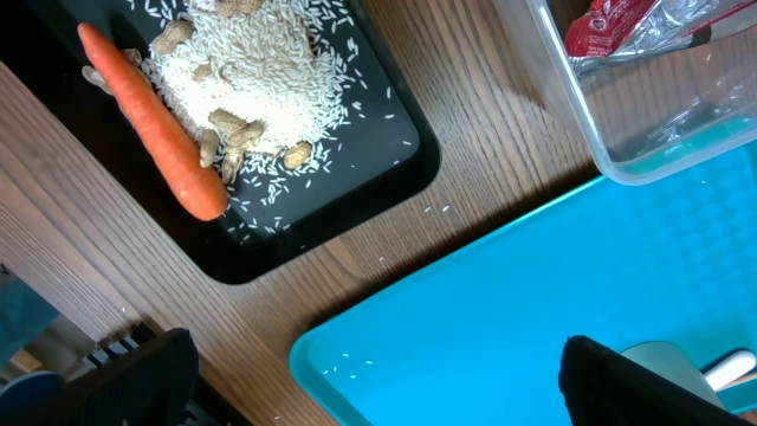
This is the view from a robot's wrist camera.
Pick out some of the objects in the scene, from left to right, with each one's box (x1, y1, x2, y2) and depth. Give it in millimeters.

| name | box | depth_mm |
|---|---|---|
| black tray | [0, 0, 440, 284] | 273 |
| orange carrot | [78, 24, 227, 221] | 257 |
| white rice | [142, 0, 345, 154] | 237 |
| peanut | [150, 20, 194, 54] | 231 |
| peanut | [200, 130, 220, 168] | 257 |
| peanut | [208, 109, 247, 136] | 252 |
| peanut | [284, 142, 312, 169] | 269 |
| blue tray | [290, 147, 757, 425] | 345 |
| clear plastic container | [494, 0, 757, 185] | 258 |

